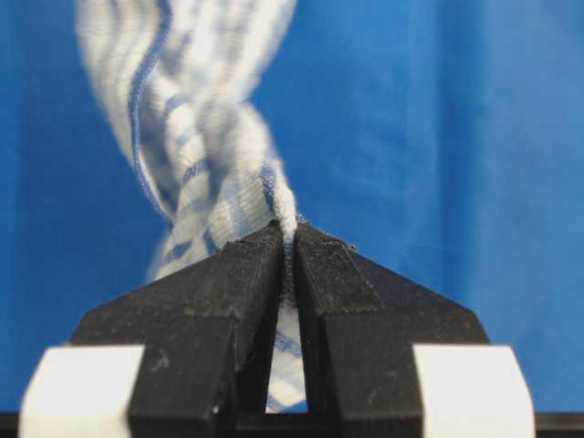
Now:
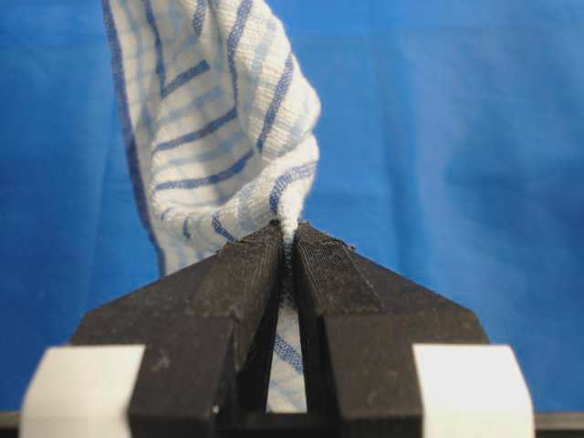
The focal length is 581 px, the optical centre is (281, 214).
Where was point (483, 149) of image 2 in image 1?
out of view
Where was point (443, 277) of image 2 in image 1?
[501, 92]
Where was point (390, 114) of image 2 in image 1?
out of view
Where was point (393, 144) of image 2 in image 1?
out of view
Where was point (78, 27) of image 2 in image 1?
out of view
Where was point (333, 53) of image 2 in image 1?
out of view
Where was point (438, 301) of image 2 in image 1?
on the gripper
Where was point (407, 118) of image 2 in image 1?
out of view
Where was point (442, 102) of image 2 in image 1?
out of view
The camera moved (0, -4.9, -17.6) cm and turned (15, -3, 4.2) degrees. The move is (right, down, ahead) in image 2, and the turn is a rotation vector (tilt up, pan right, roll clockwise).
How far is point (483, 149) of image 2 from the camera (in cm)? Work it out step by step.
Match in image 1: out of view, so can't triangulate
Estimated depth ≈ 57.4 cm
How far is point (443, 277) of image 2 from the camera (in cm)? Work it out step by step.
Match in image 1: (501, 92)
Lens distortion: small
Without the rotation = (501, 92) rotated by (-15, 3, -4.2) degrees = (527, 228)
Shift in x = 527 - 443 = 84 px
Pixels from centre = 527 - 281 = 246 px
Depth = (focal length * move right - pixels from centre * move ahead) / shift = (581 * 0 - 246 * (-17.6)) / 84 = (0 - (-4329.6)) / 84 = 4329.6 / 84 = 51.5 cm
